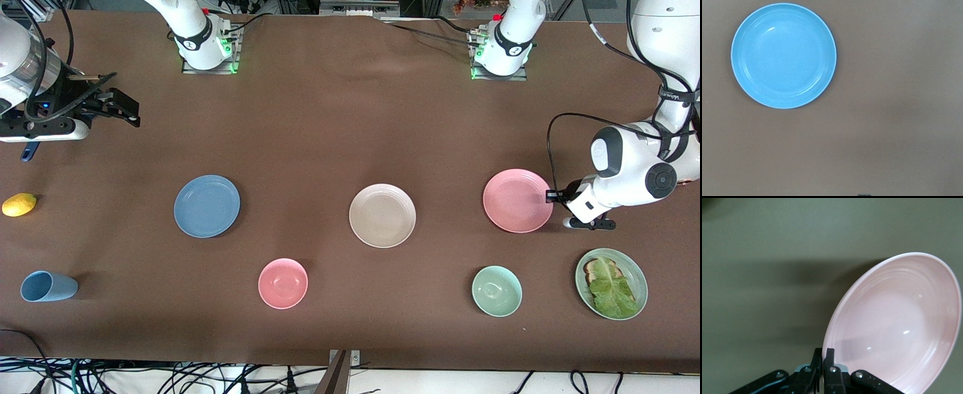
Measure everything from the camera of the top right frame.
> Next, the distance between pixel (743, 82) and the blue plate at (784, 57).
9.4cm
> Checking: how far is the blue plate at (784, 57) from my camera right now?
55.6cm
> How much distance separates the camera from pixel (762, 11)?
52.4cm
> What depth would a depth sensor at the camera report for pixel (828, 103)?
59.4cm
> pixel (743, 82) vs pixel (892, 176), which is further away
pixel (892, 176)
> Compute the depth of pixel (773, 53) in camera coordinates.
55.2cm
